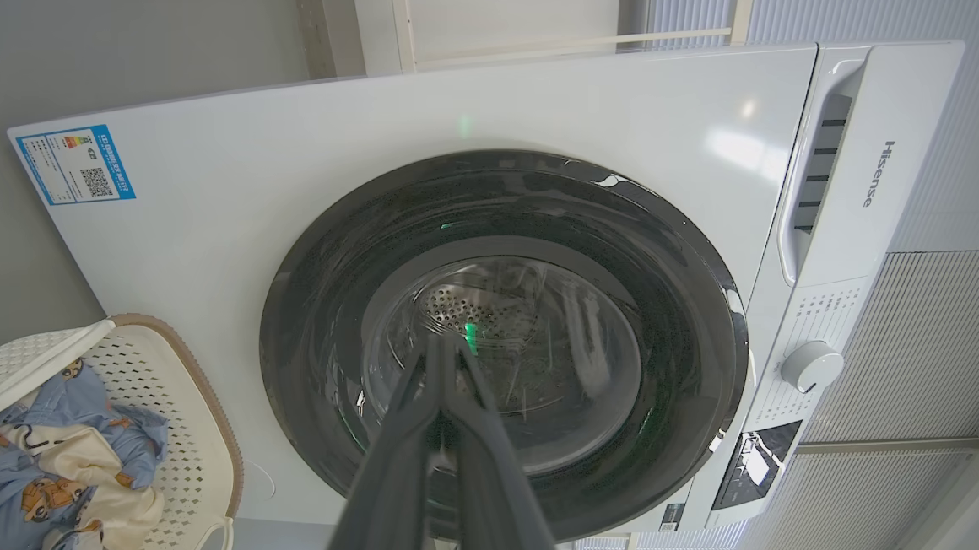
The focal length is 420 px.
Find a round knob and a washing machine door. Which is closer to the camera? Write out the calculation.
Round knob: at (812, 366), depth ≈ 38.1 cm
Washing machine door: at (504, 349), depth ≈ 46.5 cm
Depths: 38.1 < 46.5
Closer: round knob
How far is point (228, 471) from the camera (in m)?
0.47
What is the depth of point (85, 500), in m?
0.36
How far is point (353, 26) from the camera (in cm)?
91.9
